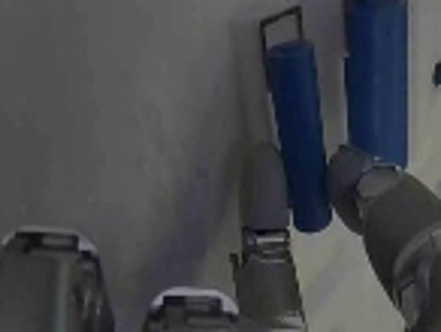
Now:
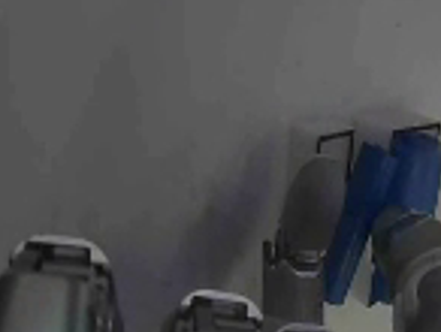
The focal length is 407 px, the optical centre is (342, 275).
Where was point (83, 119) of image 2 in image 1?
[4, 87]
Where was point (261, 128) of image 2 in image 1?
[201, 32]
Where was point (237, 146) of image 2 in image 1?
[178, 59]
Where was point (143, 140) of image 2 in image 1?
[73, 85]
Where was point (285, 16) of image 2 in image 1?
out of view
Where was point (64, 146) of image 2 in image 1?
out of view
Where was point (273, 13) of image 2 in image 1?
out of view
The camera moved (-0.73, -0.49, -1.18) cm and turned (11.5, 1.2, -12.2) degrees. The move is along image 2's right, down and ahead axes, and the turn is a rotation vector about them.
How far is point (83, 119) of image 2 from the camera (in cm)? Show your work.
Same point in image 1: (4, 87)
Lens distortion: too large to triangulate
Depth: about 9.4 cm
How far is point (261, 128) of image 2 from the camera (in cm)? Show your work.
Same point in image 1: (201, 32)
Lens distortion: too large to triangulate
Depth: about 14.3 cm
